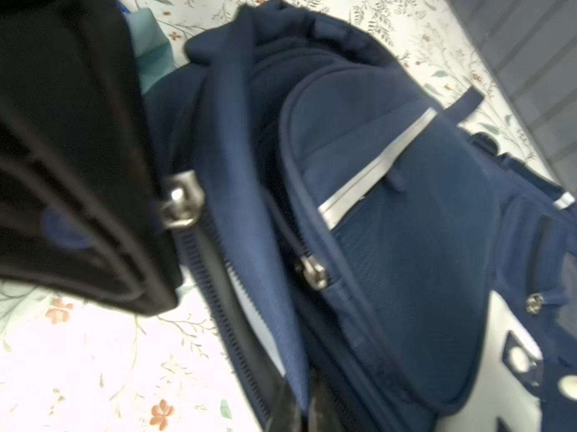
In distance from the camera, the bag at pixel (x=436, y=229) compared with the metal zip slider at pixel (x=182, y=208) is farther.
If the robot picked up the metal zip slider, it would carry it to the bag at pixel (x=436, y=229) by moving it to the right in the frame.
